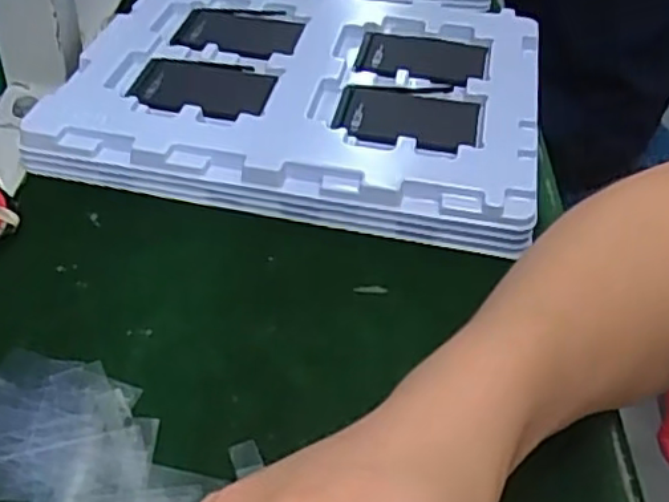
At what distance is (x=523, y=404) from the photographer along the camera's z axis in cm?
23.5

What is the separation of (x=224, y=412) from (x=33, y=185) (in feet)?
0.600

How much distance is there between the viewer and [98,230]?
398 mm

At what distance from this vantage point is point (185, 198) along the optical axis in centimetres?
41.6

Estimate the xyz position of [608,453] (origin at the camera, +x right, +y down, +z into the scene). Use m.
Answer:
(0.110, 0.081, 0.319)

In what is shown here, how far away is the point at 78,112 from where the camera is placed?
42.0cm

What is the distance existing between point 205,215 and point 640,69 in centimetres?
62.5

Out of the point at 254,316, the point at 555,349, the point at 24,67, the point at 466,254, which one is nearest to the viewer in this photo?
the point at 555,349

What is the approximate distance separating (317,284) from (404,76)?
15.8cm

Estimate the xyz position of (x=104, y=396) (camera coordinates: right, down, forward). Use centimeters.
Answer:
(-9.7, 6.1, 32.5)

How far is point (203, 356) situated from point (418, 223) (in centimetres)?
12.9

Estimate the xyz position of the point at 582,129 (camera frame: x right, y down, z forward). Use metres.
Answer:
(0.282, -0.139, 0.882)

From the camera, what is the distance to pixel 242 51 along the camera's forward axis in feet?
1.594

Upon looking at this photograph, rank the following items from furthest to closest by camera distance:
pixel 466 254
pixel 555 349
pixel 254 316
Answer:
pixel 466 254
pixel 254 316
pixel 555 349

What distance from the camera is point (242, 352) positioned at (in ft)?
1.142

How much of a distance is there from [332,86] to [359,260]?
12.5cm

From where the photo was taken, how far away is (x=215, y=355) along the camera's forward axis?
34.7 cm

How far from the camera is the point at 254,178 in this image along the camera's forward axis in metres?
0.401

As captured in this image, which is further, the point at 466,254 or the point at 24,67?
the point at 24,67

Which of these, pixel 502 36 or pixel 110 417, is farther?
pixel 502 36

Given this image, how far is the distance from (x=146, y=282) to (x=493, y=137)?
203 mm

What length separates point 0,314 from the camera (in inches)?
13.84

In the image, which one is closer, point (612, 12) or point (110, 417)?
point (110, 417)
